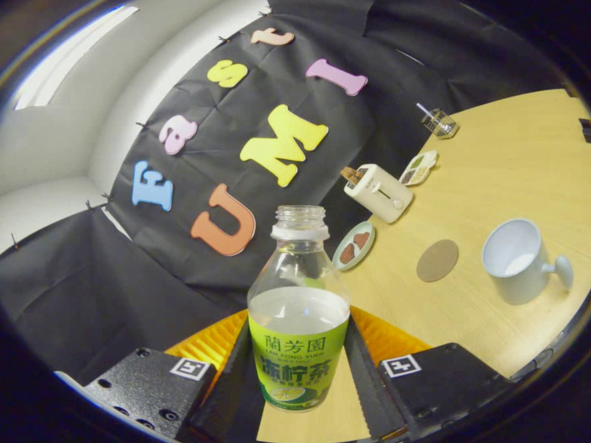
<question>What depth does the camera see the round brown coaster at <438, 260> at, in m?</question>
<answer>0.339 m</answer>
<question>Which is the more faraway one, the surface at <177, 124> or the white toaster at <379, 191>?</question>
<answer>the surface at <177, 124></answer>
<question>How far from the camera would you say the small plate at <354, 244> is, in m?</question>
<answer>0.722 m</answer>
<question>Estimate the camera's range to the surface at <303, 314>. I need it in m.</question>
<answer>0.096 m</answer>
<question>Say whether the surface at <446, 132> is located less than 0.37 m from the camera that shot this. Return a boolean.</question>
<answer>false</answer>
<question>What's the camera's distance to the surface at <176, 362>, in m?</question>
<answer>0.060 m</answer>
